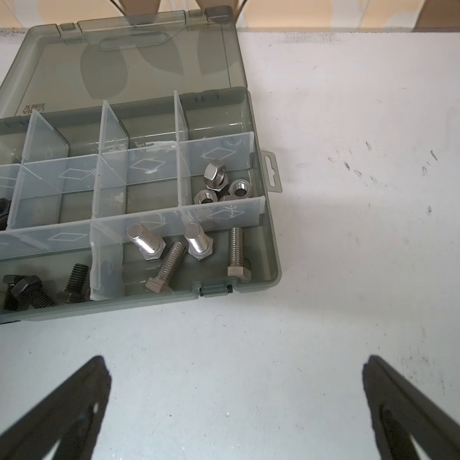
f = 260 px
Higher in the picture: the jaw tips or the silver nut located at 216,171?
the silver nut located at 216,171

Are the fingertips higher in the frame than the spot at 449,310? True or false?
false

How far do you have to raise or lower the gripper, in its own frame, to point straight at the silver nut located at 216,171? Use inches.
up 0.8 in

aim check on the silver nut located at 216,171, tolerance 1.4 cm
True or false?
false

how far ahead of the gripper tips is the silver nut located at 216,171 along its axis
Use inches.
7.4 in

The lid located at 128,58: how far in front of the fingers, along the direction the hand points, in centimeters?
37.4 cm

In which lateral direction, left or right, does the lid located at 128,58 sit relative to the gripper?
left

